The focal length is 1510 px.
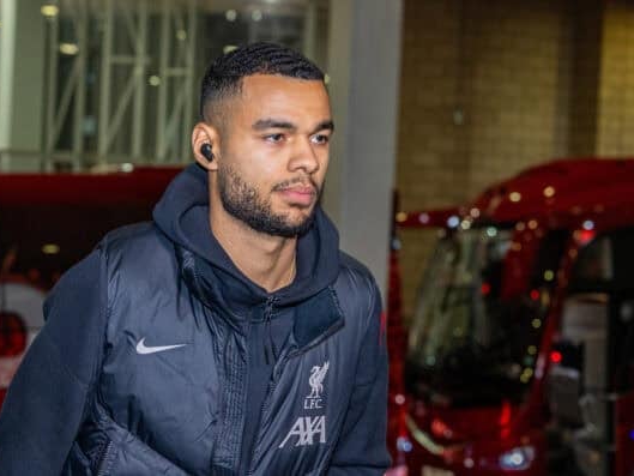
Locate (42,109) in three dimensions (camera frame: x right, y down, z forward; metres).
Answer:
(-0.89, -0.42, 4.90)

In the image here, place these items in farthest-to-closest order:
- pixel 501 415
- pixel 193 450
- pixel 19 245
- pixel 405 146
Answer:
pixel 405 146, pixel 501 415, pixel 19 245, pixel 193 450

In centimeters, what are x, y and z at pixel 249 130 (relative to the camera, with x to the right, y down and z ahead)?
(-11, -18, 245)

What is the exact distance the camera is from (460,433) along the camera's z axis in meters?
7.89

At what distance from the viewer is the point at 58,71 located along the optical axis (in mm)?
4934

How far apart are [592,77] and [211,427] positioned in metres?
14.1

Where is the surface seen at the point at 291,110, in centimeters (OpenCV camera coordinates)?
(-4, -21, 244)

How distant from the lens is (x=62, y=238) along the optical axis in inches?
189

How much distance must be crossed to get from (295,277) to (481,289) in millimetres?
6123

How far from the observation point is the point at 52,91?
4907mm

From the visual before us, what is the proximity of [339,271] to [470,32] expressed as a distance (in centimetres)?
1311

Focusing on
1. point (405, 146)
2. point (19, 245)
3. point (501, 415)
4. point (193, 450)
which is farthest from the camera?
point (405, 146)

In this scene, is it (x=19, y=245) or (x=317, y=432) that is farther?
(x=19, y=245)

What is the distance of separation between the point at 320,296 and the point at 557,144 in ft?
46.0

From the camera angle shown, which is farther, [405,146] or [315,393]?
[405,146]

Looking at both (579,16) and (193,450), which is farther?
(579,16)

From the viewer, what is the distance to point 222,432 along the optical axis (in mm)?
2462

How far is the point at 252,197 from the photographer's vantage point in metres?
2.47

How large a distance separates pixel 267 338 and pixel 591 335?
573 centimetres

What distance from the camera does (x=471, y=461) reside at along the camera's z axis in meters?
7.62

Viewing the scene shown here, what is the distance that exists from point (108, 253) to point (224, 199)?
0.21m

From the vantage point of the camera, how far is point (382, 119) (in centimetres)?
495

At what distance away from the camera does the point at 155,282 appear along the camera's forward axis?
2.50 metres
